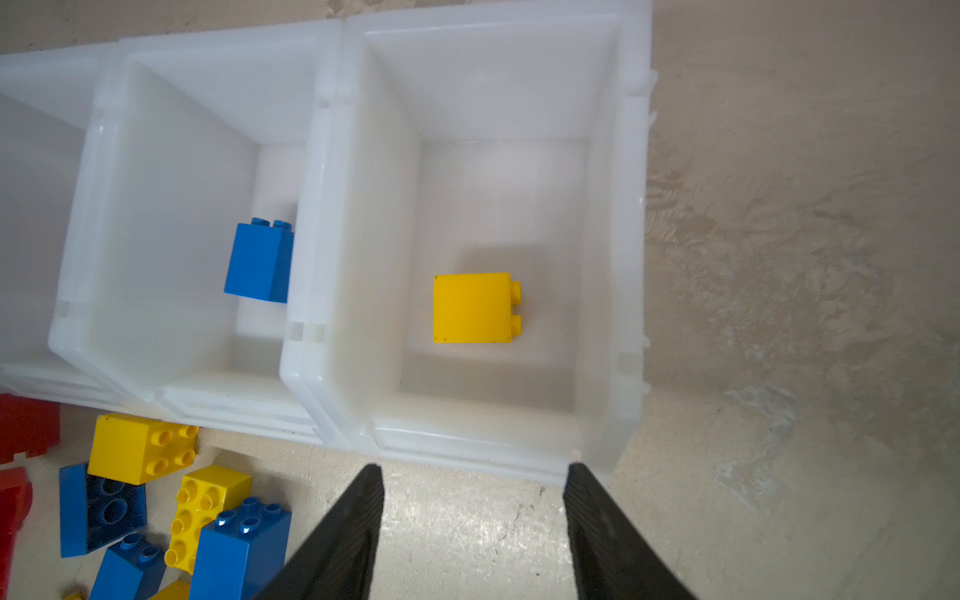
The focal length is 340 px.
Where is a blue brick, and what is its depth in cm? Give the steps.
Pixel: (258, 273)
Edge pixels: (254, 298), (267, 221)
Size in the image = sqrt((267 - 254)^2 + (298 - 221)^2) = 78 px
True size: about 4.1 cm
Distance = focal length * true size / size in the image = 340 * 4.1 / 78 = 17.9 cm
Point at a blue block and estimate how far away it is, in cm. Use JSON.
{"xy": [101, 505], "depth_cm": 20.8}
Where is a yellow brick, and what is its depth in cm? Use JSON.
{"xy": [141, 448], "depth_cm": 19.6}
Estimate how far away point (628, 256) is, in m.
0.112
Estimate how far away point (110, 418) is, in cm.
20.2
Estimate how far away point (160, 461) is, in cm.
20.1
